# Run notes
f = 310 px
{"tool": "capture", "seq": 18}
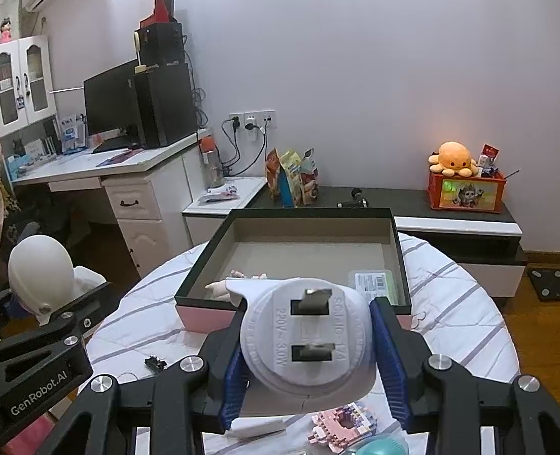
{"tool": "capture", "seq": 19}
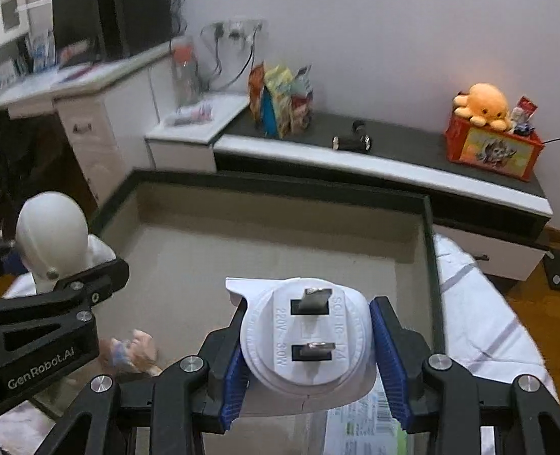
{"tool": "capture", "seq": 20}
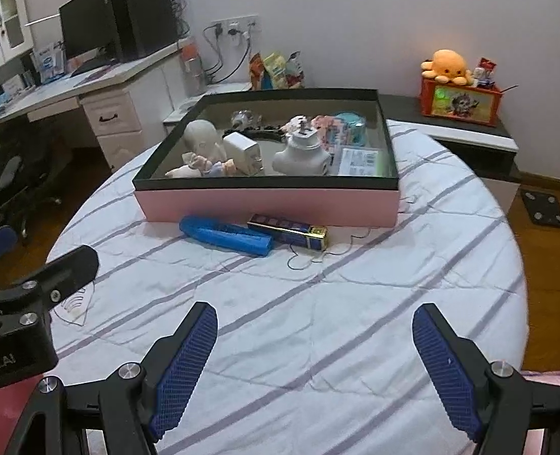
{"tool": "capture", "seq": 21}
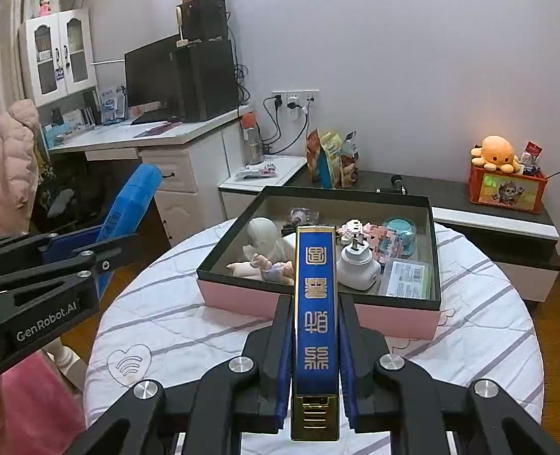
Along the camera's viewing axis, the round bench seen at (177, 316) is 0.375m out.
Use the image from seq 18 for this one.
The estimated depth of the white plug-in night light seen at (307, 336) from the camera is 0.085m.
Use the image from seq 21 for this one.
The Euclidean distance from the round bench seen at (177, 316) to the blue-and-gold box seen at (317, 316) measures 0.317m.
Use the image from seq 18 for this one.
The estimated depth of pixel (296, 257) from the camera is 0.492m.
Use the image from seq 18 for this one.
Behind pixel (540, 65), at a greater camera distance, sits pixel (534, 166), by 0.231m.
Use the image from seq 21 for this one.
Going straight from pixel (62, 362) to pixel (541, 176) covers 1.706m.
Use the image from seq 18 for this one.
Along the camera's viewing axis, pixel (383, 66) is 1.163m out.
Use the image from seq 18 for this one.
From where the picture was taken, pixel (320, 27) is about 1.156m away.
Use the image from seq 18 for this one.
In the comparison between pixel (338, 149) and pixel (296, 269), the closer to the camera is pixel (296, 269).
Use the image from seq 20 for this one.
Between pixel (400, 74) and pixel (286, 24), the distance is 0.551m.
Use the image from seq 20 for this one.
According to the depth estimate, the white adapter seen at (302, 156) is 0.341m from the camera.
